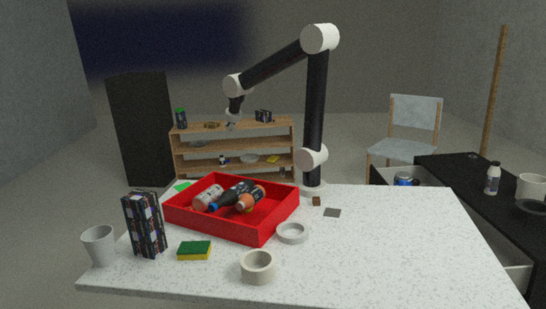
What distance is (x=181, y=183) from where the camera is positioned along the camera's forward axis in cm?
152.5

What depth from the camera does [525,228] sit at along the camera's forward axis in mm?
1140

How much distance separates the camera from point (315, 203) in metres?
1.26

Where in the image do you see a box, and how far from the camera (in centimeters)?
(144, 223), 97.8 centimeters

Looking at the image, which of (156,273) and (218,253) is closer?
(156,273)

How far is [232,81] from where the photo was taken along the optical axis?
138.2cm

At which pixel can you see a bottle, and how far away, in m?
[231, 195], 1.203 m

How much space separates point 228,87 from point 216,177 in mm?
380

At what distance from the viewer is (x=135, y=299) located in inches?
78.31

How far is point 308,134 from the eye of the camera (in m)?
1.25

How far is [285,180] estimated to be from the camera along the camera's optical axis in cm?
262.4

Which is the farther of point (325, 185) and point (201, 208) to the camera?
point (325, 185)

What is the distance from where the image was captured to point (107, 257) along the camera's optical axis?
3.274 ft

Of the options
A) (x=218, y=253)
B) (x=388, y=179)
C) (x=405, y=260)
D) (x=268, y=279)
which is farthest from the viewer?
(x=388, y=179)

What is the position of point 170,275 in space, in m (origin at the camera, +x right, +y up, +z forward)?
(-0.289, -0.342, 0.957)

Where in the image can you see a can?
(207,197)

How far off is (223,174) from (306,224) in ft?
1.50

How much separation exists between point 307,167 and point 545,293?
0.84m

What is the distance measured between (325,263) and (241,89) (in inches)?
30.51

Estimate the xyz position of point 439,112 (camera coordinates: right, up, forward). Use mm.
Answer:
(1304, 325, 2645)
